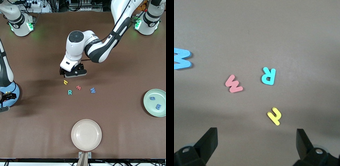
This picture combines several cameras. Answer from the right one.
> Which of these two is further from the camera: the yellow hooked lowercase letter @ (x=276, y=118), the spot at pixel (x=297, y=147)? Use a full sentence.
Measured from the camera, the farther of the yellow hooked lowercase letter @ (x=276, y=118) and the spot at pixel (x=297, y=147) is the yellow hooked lowercase letter @ (x=276, y=118).
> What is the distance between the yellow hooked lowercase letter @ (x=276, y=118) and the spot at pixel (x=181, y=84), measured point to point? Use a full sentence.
The actual distance between the yellow hooked lowercase letter @ (x=276, y=118) and the spot at pixel (x=181, y=84) is close to 197mm.
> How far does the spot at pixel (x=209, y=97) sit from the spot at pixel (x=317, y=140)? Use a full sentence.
From the spot at pixel (x=317, y=140) to the spot at pixel (x=209, y=97) it is 258mm.
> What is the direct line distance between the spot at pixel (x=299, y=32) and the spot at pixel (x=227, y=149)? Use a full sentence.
The straight-line distance between the spot at pixel (x=299, y=32) and the spot at pixel (x=227, y=149) is 287mm.
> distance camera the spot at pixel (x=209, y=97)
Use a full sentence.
Measured from the camera, the spot at pixel (x=209, y=97) is 266mm away.
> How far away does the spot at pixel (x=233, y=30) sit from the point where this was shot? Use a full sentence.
The camera sees the spot at pixel (x=233, y=30) at a depth of 268mm.
